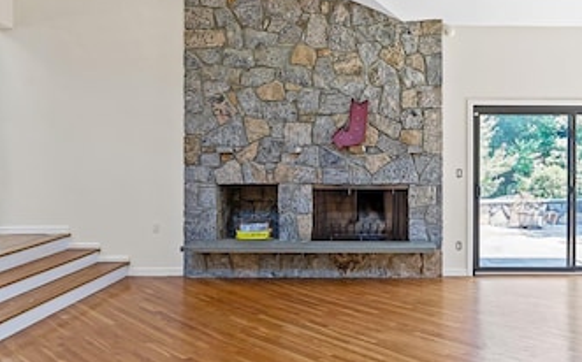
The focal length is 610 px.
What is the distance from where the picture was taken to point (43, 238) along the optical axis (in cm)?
675

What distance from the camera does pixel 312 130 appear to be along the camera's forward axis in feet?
22.1

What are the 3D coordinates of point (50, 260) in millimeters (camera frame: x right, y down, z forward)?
(-2338, 777, 6385)

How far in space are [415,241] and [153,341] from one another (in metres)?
3.05

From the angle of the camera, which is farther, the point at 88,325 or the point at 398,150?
the point at 398,150

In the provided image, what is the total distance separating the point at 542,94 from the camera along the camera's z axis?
6.43m

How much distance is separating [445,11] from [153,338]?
428 centimetres

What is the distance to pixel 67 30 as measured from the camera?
6916 millimetres

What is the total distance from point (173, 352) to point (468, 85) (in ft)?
13.6

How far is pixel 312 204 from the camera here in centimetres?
680

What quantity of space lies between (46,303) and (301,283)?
7.84 ft

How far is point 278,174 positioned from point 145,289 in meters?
1.79

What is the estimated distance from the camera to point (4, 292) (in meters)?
5.41

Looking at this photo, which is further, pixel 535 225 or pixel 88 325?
pixel 535 225

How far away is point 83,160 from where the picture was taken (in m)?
6.97

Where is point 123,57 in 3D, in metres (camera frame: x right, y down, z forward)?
(-1.79, -1.36, 6.88)

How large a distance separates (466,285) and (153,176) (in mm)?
3565

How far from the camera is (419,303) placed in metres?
5.57

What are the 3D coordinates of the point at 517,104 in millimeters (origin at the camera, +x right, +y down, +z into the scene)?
(2516, -847, 6486)

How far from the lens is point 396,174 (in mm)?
6625
